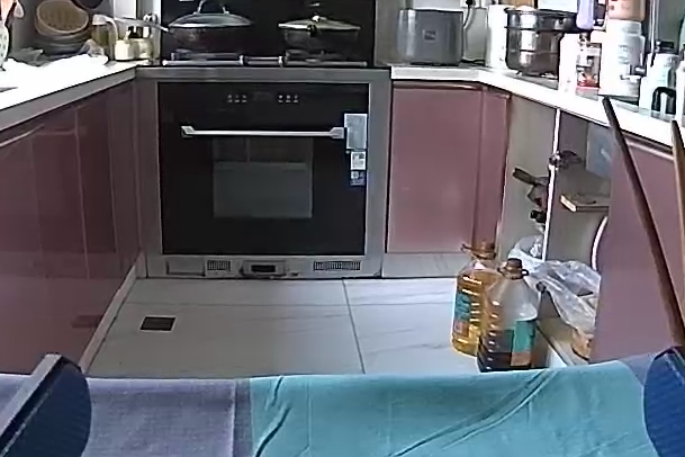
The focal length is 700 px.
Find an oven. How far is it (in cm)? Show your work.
Location: (269, 158)
Endpoints: (159, 171), (386, 171)
Apparent size = 386 - 159 = 227 px
Physical size ≈ 79.9 cm
Distance from the camera = focal length · physical size / apparent size = 700 · 79.9 / 227 = 246.4 cm
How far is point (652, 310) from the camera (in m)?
1.262
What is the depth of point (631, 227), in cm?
136.5
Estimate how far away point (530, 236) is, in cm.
202.8
